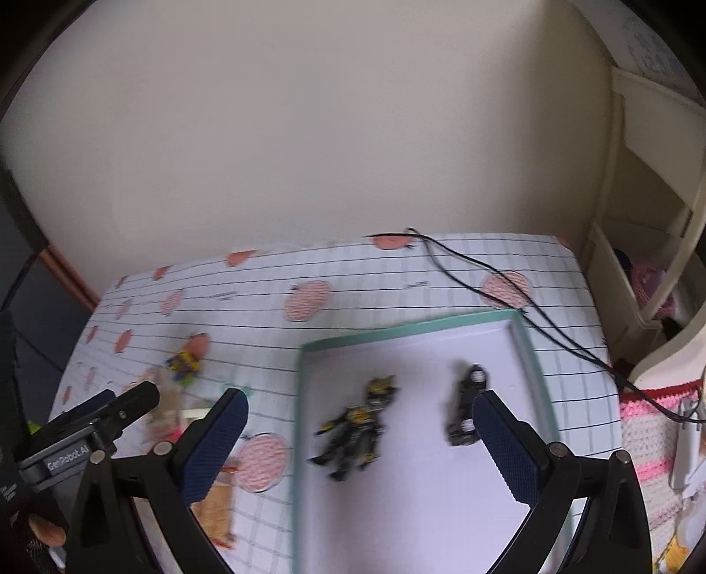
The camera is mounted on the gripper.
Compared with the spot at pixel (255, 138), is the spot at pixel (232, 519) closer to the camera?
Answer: yes
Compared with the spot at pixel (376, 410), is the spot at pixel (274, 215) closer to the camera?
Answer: no
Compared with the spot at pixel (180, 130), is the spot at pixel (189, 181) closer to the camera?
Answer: no
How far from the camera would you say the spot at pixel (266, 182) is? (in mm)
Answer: 416
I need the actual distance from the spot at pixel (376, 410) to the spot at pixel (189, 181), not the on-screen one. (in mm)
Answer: 538
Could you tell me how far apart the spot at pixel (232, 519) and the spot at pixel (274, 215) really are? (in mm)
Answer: 482
